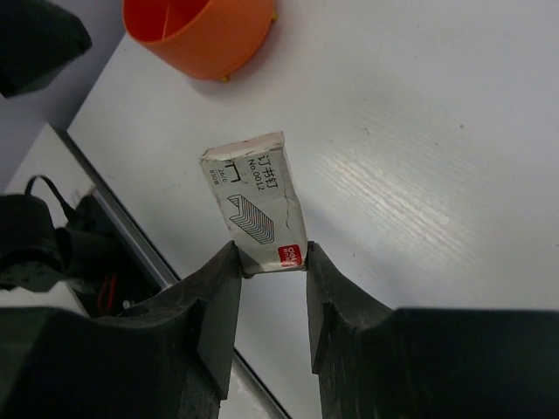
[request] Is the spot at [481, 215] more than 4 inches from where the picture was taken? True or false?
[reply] true
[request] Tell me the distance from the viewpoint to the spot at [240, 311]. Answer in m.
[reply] 0.077 metres
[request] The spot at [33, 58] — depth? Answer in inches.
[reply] 6.1 inches
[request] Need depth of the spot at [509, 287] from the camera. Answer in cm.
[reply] 23.8 centimetres
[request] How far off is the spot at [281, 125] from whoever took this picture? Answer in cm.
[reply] 35.5 centimetres
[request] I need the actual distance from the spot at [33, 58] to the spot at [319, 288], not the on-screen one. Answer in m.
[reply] 0.166 metres
